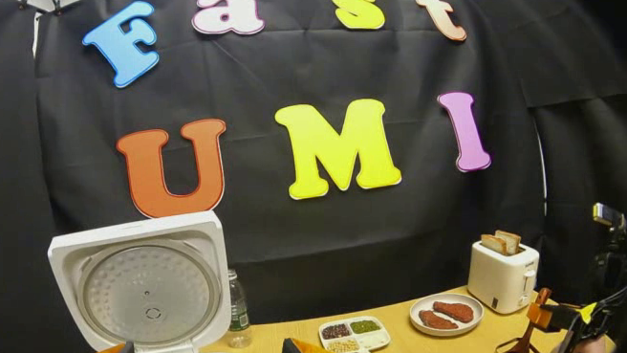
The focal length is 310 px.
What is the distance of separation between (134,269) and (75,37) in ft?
3.13

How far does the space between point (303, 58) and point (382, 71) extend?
0.806ft

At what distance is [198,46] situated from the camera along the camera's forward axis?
0.80 m

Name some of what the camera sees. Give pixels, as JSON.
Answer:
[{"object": "white toaster", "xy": [502, 275]}, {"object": "small clear bottle", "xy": [236, 312]}]

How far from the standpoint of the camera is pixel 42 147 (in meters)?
0.62

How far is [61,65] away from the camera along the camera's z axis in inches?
26.46

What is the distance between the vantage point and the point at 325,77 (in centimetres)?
84.9

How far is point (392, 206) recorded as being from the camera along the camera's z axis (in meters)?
0.86

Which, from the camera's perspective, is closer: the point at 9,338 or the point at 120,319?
the point at 120,319

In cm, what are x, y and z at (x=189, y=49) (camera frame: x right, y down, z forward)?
(-33.4, -44.6, 79.1)

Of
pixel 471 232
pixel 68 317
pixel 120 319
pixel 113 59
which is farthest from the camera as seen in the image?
pixel 471 232

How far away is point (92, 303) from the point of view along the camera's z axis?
0.923 feet

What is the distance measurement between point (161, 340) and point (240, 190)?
49.3 centimetres

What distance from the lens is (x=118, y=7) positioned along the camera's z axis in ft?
2.44

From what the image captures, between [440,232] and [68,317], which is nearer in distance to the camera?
[68,317]

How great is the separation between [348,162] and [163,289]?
2.033 ft

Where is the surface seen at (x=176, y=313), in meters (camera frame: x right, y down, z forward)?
(-0.179, 0.216, 0.350)

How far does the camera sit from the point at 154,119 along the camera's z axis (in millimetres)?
754
